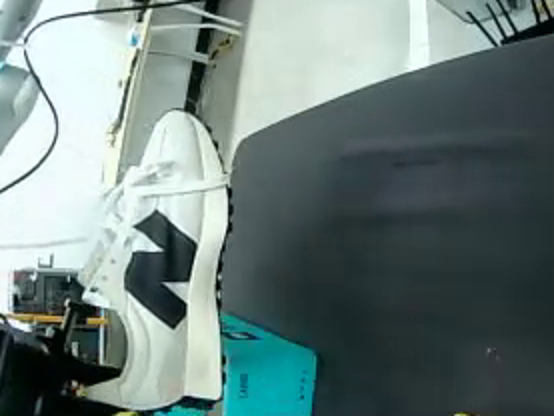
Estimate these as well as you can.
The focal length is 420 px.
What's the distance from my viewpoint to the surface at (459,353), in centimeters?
approximately 42 centimeters
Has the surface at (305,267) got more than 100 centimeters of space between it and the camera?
no
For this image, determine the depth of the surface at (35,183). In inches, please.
approximately 112 inches
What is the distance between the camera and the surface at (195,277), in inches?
approximately 14 inches
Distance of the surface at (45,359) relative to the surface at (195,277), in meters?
approximately 0.14 meters
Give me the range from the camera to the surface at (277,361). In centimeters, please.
approximately 58 centimeters
